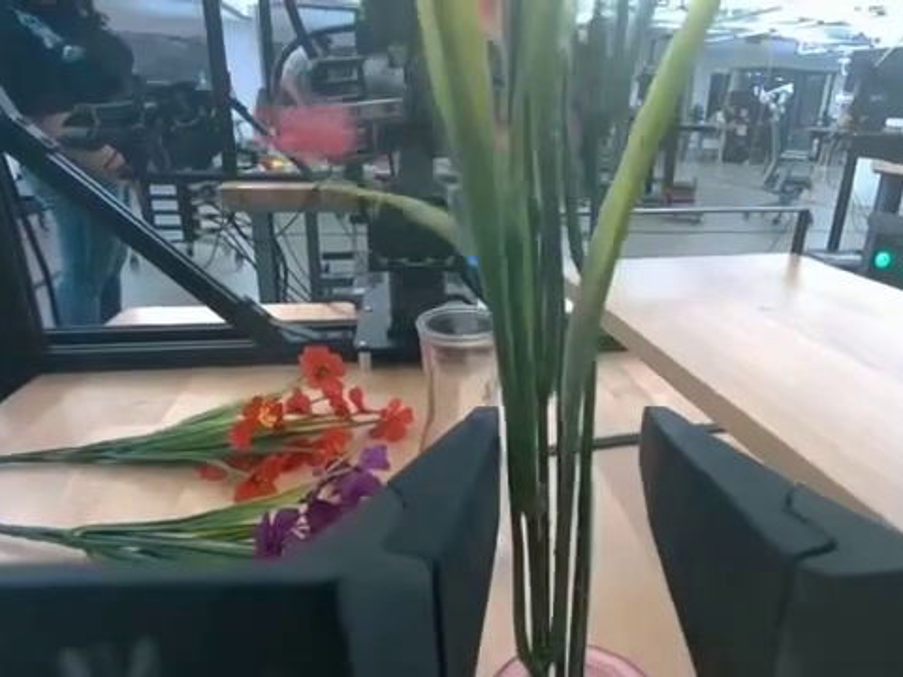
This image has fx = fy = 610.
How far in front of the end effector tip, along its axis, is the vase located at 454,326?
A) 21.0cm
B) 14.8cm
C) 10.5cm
A
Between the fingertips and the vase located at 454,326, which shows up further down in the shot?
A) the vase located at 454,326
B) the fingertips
B
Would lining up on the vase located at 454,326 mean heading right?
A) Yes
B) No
B
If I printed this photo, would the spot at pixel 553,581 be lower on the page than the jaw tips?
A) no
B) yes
B
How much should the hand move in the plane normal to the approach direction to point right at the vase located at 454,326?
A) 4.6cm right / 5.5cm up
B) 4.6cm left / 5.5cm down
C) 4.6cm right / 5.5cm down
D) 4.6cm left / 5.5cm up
B
